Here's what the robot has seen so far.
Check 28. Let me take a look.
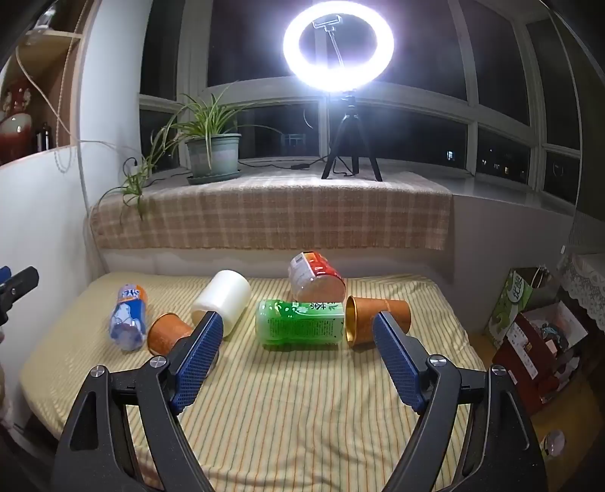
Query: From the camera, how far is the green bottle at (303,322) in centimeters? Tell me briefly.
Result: It's roughly 28.7 cm from the lens.
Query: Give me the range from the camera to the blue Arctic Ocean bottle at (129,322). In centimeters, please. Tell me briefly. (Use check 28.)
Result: I'd estimate 26.2 cm.
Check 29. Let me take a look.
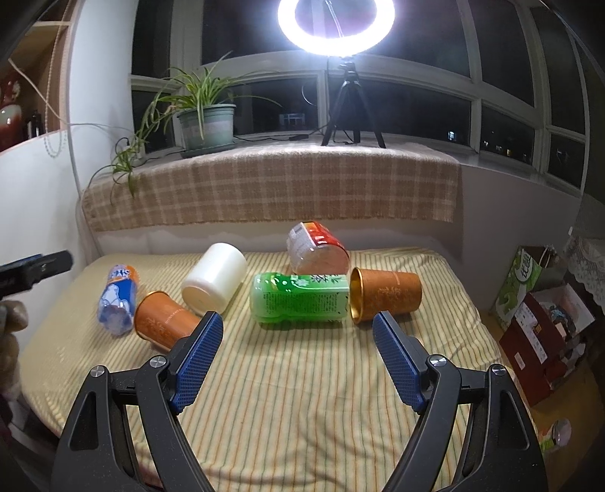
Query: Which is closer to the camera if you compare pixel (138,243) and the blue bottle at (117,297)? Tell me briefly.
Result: The blue bottle at (117,297) is nearer the lens.
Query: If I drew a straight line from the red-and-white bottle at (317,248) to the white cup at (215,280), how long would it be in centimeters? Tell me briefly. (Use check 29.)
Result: 13.9 cm
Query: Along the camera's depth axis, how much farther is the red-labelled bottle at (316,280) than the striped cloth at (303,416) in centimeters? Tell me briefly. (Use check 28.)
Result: 12.6 cm more distance.
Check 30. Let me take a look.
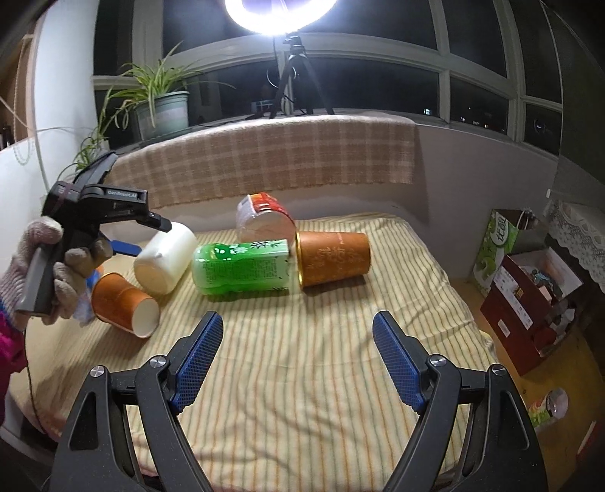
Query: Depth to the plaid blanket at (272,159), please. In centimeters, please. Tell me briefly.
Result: Roughly 38.0 cm from the viewpoint.
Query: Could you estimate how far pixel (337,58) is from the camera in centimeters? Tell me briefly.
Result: Pixel (337,58) sits about 81.5 cm away.
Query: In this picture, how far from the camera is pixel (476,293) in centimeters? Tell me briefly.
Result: That's 52.5 cm.
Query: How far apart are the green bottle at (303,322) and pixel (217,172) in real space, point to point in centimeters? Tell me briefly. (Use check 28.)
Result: approx 40.7 cm
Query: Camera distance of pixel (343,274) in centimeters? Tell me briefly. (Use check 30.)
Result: Roughly 26.0 cm.
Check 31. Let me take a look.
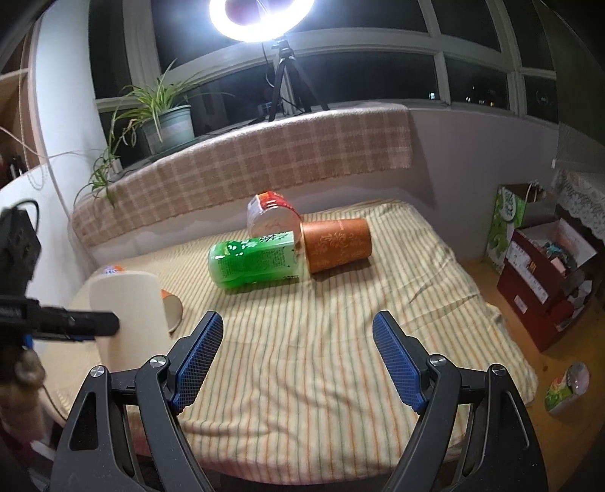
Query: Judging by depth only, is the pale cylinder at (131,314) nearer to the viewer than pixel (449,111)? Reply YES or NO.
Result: YES.
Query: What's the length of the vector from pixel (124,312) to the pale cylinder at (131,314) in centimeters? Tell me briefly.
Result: Best guess: 0.6 cm.
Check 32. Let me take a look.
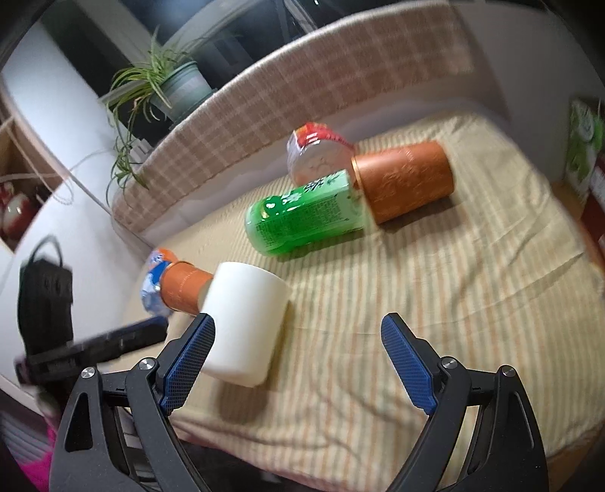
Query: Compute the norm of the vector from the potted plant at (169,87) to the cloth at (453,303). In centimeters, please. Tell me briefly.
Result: It's about 58.1 cm.
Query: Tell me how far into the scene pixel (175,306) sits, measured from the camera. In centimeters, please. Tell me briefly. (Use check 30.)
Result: The depth is 26.9 cm.
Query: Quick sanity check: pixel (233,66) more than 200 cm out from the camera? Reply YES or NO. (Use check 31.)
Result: NO.
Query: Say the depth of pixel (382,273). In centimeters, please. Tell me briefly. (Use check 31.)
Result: 27.4 cm, roughly.
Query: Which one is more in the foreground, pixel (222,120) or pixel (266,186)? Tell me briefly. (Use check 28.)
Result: That's pixel (266,186).
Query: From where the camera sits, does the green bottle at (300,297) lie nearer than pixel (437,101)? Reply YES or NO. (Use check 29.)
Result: YES.
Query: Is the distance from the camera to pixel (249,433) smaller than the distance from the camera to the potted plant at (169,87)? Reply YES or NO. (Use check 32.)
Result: YES.
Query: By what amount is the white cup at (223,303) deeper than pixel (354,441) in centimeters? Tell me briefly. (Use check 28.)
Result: 13.6 cm behind.
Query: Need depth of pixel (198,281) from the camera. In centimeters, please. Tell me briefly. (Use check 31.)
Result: The depth is 34.6 cm.
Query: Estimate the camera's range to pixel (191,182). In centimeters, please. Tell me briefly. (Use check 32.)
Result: 43.6 cm, roughly.
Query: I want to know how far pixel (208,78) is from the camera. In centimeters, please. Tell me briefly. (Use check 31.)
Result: Roughly 84.0 cm from the viewpoint.
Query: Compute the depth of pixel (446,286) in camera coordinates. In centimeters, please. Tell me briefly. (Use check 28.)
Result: Around 49.6 cm.
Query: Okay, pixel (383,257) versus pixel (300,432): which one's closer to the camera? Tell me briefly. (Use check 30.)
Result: Pixel (300,432) is in front.
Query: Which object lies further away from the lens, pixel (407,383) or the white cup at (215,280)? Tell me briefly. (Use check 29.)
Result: The white cup at (215,280) is the more distant one.
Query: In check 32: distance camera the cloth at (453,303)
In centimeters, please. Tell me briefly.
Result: It's roughly 13.6 cm from the lens.
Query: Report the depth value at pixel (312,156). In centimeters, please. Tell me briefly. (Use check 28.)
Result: 110.4 cm or so.
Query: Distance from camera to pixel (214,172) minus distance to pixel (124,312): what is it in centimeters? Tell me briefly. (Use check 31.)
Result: 28.6 cm.
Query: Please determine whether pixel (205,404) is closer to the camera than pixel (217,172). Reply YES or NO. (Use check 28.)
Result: YES.
